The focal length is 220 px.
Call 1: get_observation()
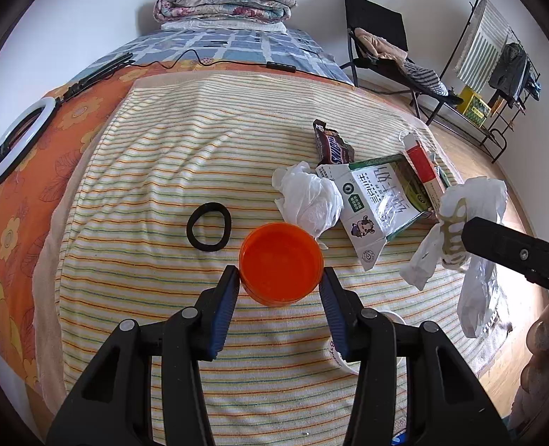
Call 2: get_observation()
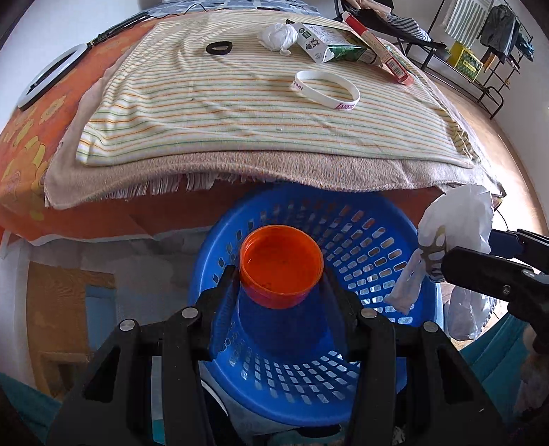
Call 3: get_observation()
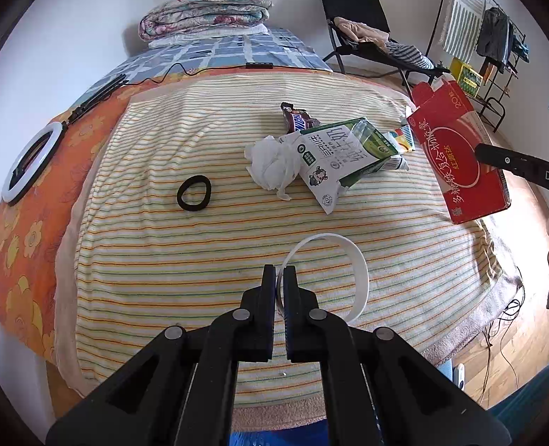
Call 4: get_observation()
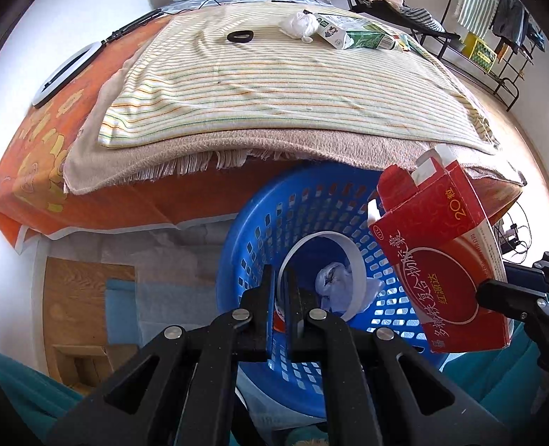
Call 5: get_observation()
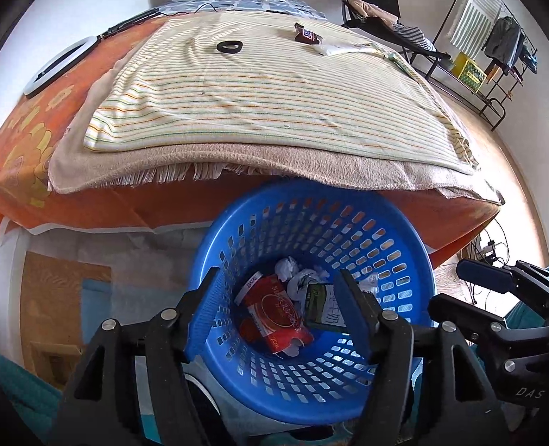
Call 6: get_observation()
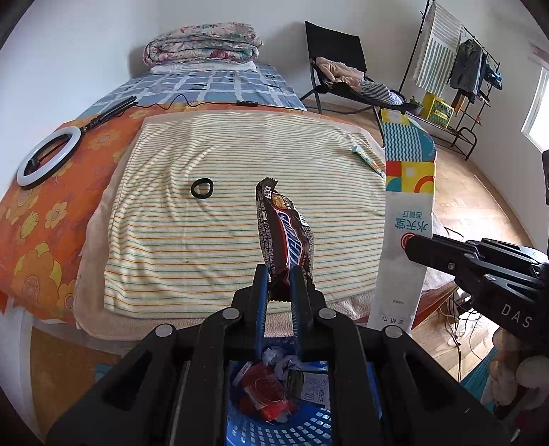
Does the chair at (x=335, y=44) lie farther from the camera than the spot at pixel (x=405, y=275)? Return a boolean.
true
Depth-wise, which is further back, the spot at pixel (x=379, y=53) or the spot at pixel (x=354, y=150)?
the spot at pixel (x=379, y=53)
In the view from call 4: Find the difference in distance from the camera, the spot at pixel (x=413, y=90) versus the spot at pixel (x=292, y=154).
0.046 m
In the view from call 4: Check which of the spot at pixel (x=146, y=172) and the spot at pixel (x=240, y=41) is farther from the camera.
the spot at pixel (x=240, y=41)
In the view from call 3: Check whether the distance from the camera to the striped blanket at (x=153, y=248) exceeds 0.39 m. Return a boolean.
false
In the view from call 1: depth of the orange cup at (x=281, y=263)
0.114 m
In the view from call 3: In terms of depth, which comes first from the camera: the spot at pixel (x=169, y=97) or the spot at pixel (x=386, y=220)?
the spot at pixel (x=386, y=220)
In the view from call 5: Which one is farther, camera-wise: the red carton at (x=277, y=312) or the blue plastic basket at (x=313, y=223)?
the red carton
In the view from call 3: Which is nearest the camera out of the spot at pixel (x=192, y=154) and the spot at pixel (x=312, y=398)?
the spot at pixel (x=312, y=398)
